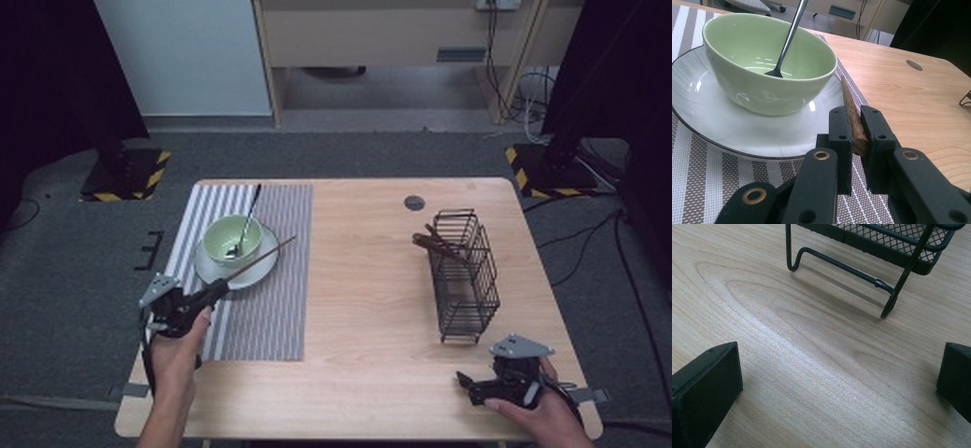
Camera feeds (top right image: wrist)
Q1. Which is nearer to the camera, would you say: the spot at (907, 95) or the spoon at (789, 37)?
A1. the spoon at (789, 37)

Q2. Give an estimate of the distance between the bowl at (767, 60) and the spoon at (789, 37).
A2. approx. 3.8 cm

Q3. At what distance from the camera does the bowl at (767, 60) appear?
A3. approx. 24.3 cm

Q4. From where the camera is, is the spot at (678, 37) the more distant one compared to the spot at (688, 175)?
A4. yes

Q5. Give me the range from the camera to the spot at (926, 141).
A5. approx. 28.6 cm

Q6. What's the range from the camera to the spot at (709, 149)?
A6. approx. 17.5 cm

